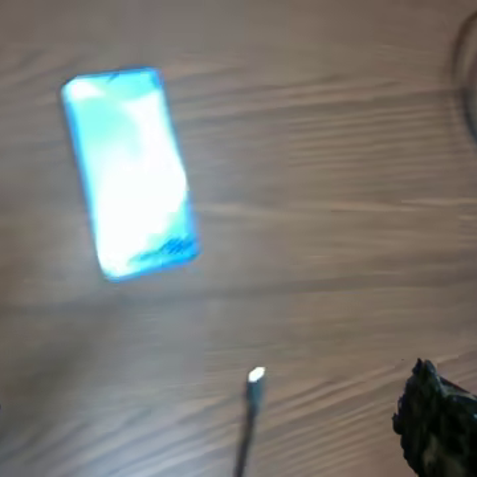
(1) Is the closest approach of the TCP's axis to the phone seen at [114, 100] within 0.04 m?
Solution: No
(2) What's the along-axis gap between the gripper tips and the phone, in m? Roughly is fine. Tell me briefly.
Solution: About 0.28 m, forward only.
